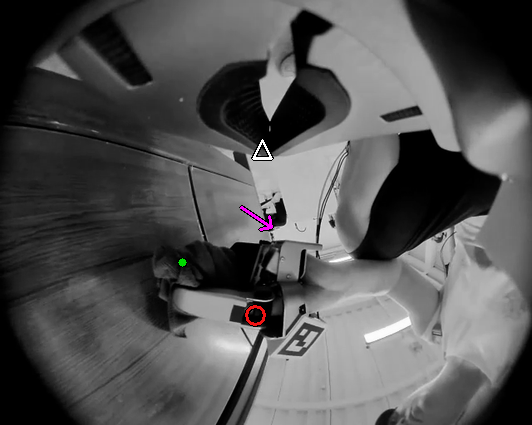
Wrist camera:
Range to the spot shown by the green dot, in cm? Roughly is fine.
about 10 centimetres
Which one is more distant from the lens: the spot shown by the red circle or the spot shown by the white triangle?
the spot shown by the red circle
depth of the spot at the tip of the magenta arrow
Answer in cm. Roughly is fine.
about 229 centimetres
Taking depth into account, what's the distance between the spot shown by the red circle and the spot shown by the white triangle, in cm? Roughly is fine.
about 16 centimetres
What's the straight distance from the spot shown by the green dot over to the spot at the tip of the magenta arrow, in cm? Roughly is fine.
about 220 centimetres
